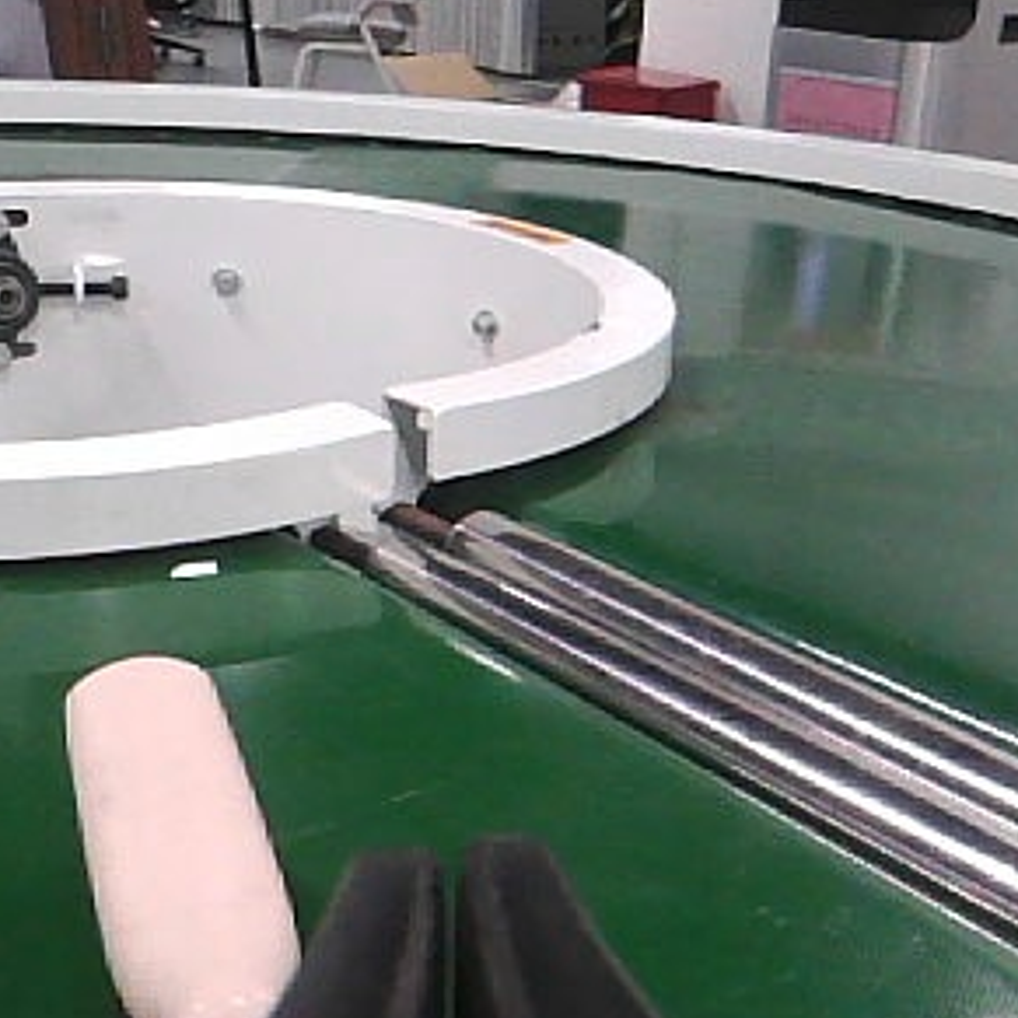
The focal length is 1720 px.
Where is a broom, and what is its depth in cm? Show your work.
Pixel: (176, 858)
Opposite edges: (96, 905), (272, 860)
Apparent size = sqrt((272 - 96)**2 + (905 - 860)**2) = 182 px
Actual size ~ 3.7 cm
Distance from the camera = focal length * actual size / apparent size = 1720 * 3.7 / 182 = 35.0 cm
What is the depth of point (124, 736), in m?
0.406
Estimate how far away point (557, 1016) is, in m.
0.091
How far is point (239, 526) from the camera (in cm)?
66.0
